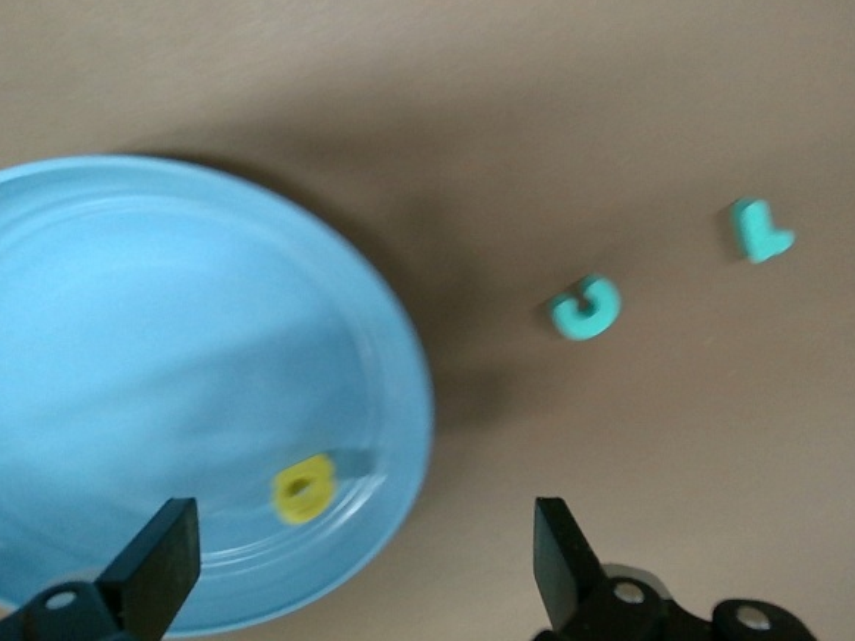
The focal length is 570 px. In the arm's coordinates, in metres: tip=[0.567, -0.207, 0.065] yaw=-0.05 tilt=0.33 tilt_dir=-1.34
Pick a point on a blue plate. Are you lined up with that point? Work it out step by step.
Blue plate: pixel (106, 319)
Going straight down, the gripper lands at: (361, 392)
Error right in the picture ≈ -0.090 m
Error up in the picture ≈ 0.035 m
Picture right, in the arm's axes = (cos(yaw), sin(yaw)) = (cos(-0.05), sin(-0.05)) = (0.999, -0.050)
Picture up, in the arm's axes = (-sin(yaw), cos(yaw)) = (0.050, 0.999)
Move = error right * picture right + error up * picture up = -0.090 * (0.999, -0.050) + 0.035 * (0.050, 0.999) = (-0.088, 0.039) m
Target = tip + move = (0.567, -0.207) + (-0.088, 0.039) = (0.479, -0.168) m
Distance to move = sqrt((-0.088)^2 + 0.039^2) = 0.096 m
Lined up (within 0.02 m)? 0.096 >= 0.02, so no
